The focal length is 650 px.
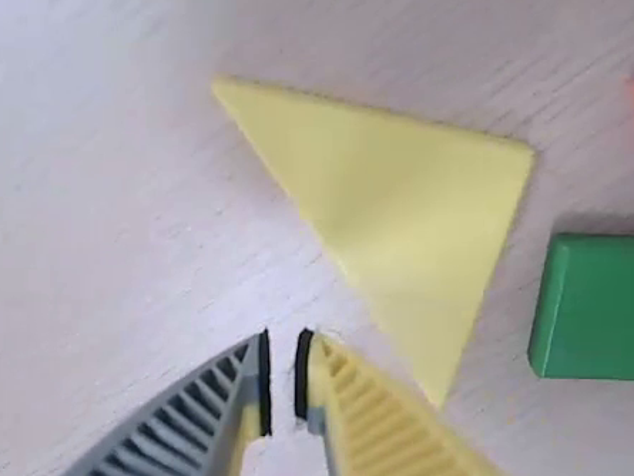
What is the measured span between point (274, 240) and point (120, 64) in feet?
0.159

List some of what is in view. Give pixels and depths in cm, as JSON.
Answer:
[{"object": "yellow triangle", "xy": [393, 201], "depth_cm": 14.3}]

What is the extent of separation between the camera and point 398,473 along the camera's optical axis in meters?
0.094

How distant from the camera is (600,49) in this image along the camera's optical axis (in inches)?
5.05

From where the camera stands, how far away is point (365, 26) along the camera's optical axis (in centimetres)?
12.7

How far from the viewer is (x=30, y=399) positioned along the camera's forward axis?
163 mm

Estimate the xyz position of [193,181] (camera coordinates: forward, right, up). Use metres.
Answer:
(0.141, -0.027, 0.012)

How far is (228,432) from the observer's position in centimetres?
10.0

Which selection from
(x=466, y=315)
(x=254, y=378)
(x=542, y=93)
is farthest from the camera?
(x=466, y=315)

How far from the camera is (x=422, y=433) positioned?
0.100 m

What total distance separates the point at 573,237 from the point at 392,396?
6.2 cm

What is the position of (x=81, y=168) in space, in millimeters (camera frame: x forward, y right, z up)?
(141, -51, 15)

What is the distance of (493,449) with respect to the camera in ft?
0.556

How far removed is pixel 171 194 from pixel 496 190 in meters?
0.071

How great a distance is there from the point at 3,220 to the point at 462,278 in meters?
0.105

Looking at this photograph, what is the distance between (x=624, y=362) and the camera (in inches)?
5.95

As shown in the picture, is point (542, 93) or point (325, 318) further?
point (325, 318)

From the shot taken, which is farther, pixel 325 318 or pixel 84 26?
pixel 325 318
